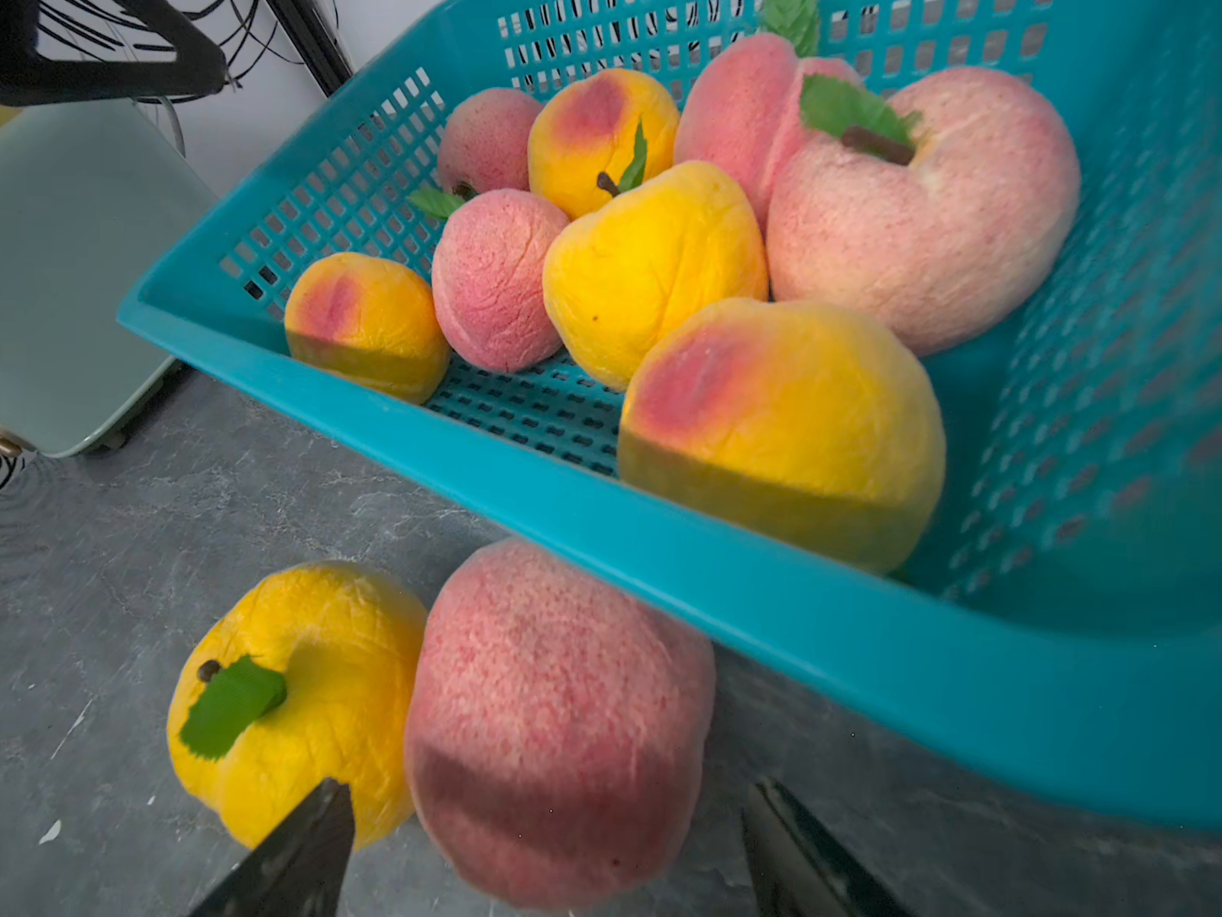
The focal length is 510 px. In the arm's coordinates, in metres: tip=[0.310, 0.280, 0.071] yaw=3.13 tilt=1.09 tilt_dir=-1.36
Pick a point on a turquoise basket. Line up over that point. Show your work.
Turquoise basket: pixel (783, 602)
Going straight down, the gripper lands at: (560, 751)
Gap right in the picture ≈ 0.044 m
Gap up in the picture ≈ 0.011 m
Picture right, in the arm's axes = (cos(yaw), sin(yaw)) = (cos(3.13), sin(3.13)) = (-1.000, 0.012)
Picture up, in the arm's axes = (-sin(yaw), cos(yaw)) = (-0.012, -1.000)
Move = gap right · picture right + gap up · picture up = 0.044 · (-1.000, 0.012) + 0.011 · (-0.012, -1.000) = (-0.044, -0.010) m
New position = tip + move = (0.310, 0.280) + (-0.044, -0.010) = (0.266, 0.270) m
Length of the move = √((-0.044)² + (-0.010)²) = 0.045 m
Lined up before the move (within 0.02 m)? 0.045 ≥ 0.02, so no
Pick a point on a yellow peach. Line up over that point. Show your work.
Yellow peach: pixel (308, 691)
Going straight down, the gripper lands at: (560, 751)
Gap right in the picture ≈ -0.071 m
Gap up in the picture ≈ 0.015 m
Picture right, in the arm's axes = (cos(yaw), sin(yaw)) = (cos(3.13), sin(3.13)) = (-1.000, 0.012)
Picture up, in the arm's axes = (-sin(yaw), cos(yaw)) = (-0.012, -1.000)
Move = gap right · picture right + gap up · picture up = -0.071 · (-1.000, 0.012) + 0.015 · (-0.012, -1.000) = (0.071, -0.016) m
New position = tip + move = (0.310, 0.280) + (0.071, -0.016) = (0.381, 0.264) m
Length of the move = √(0.071² + (-0.016)²) = 0.073 m
Lined up before the move (within 0.02 m)? 0.073 ≥ 0.02, so no
